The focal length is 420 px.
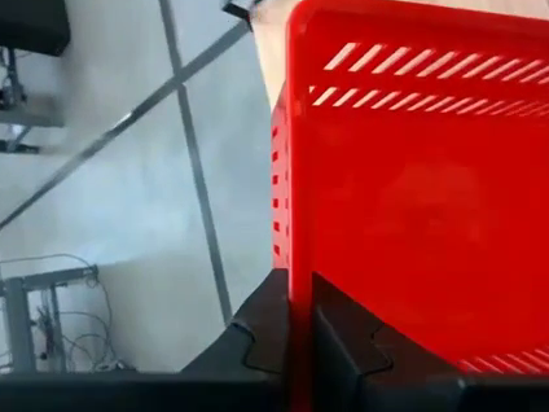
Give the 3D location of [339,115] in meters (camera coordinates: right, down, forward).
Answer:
(0.028, -0.038, 0.179)

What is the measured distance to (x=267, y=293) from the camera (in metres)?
0.087

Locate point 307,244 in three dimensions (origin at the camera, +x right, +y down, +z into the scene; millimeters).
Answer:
(7, 8, 91)

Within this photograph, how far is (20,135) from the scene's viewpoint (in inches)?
120.87

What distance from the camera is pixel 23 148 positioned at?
3263 millimetres

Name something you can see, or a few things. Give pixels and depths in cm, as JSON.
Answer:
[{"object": "red basket", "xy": [430, 214], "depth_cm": 19.2}]

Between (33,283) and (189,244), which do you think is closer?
(189,244)

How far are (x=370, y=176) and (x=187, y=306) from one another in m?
2.027

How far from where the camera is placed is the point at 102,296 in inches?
104.14

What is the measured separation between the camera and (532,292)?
0.676 ft

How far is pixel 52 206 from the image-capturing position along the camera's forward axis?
10.309 feet

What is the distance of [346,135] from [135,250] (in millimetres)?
2372

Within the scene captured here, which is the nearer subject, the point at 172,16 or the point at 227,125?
the point at 227,125

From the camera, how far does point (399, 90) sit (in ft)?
0.533

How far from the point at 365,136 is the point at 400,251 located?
0.054 metres

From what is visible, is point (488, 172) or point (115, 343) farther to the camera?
point (115, 343)

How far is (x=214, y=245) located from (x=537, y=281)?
176.7 cm

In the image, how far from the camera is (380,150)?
18.5 cm
